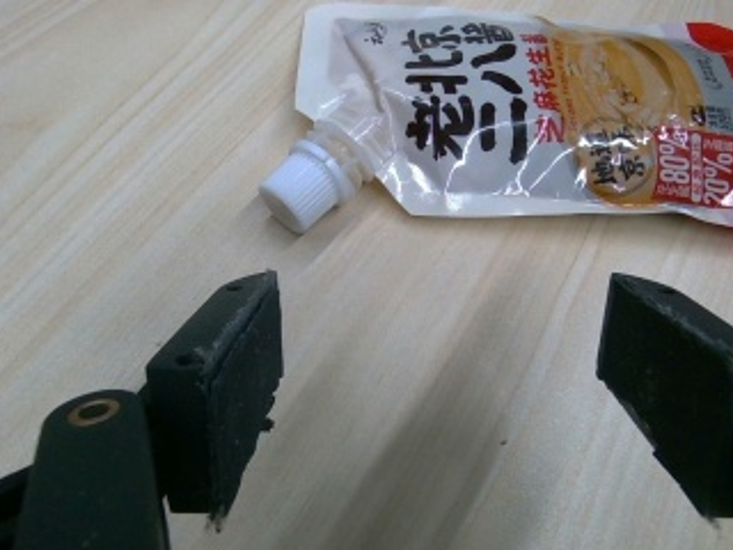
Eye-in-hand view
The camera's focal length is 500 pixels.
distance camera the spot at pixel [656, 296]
It's about 2.8in away.
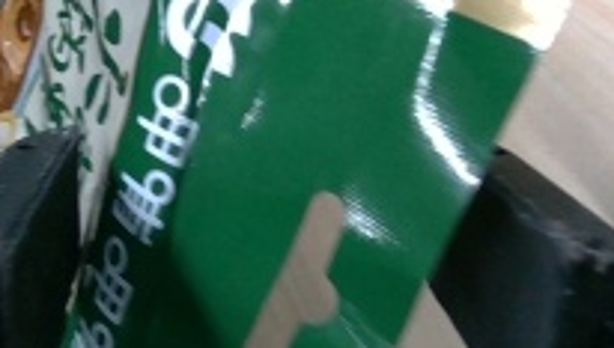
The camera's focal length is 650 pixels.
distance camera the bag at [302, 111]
It's about 3.5in away.
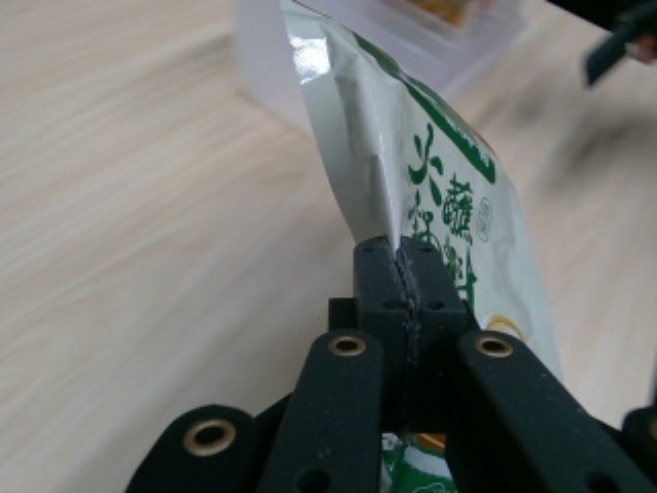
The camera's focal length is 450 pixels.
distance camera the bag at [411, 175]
It's about 5.1in away.
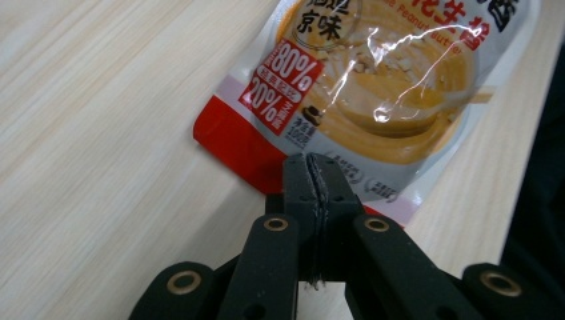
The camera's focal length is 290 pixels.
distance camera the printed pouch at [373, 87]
It's about 4.6in away.
